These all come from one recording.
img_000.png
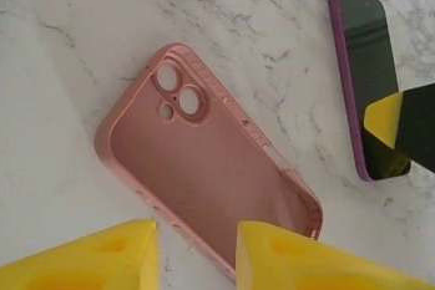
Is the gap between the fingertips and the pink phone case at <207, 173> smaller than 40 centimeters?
yes

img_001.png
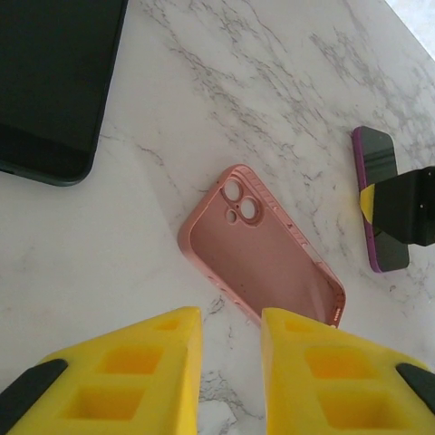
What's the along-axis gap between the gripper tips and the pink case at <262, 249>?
13.4 centimeters

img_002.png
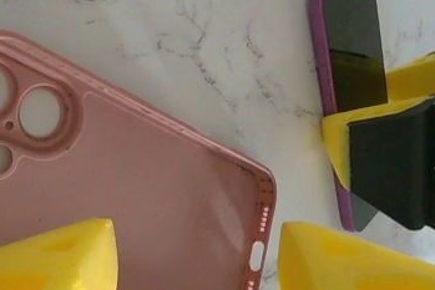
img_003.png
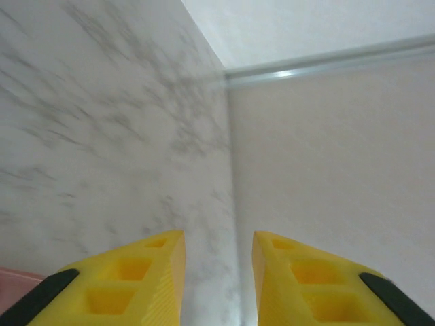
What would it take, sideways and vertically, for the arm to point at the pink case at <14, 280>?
left by 11.9 centimeters / down by 6.3 centimeters

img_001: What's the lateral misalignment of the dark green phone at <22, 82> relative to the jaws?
left by 9.4 centimeters

